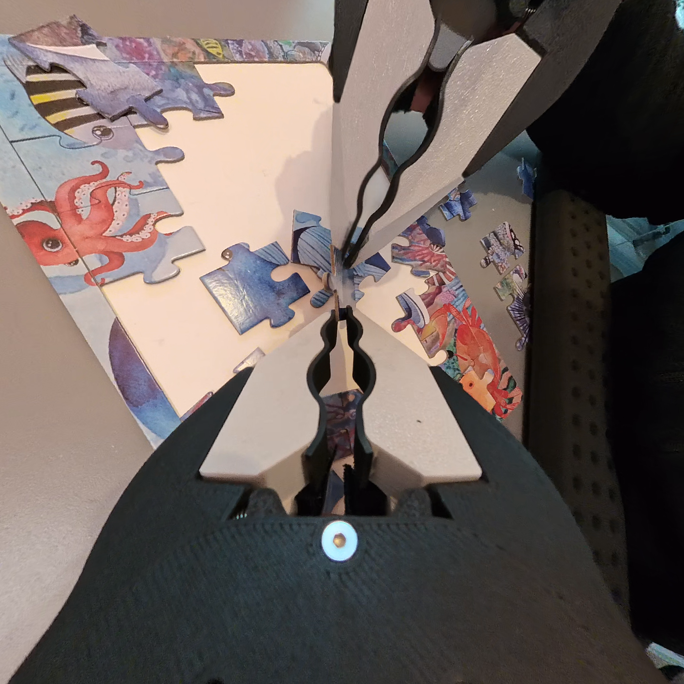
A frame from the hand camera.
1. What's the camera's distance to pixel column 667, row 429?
190 millimetres
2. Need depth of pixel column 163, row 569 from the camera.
46 millimetres
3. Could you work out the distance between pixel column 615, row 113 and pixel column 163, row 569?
372 millimetres
